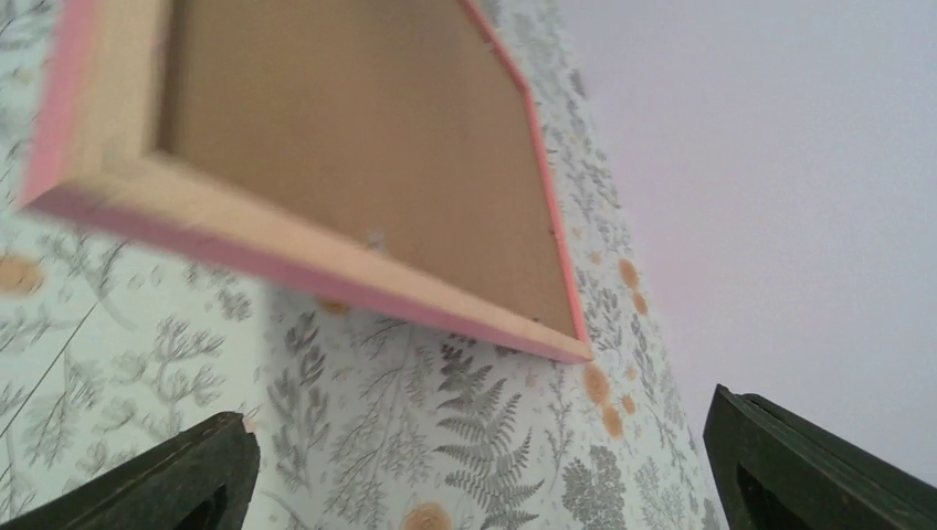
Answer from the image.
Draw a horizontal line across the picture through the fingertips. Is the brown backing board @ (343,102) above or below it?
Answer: above
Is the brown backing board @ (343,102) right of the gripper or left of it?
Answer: left
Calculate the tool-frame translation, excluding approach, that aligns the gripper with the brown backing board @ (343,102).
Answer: 63 millimeters left and 49 millimeters up
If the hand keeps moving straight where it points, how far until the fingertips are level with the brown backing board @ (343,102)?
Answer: around 148 millimeters
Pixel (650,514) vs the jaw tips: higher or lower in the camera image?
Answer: lower
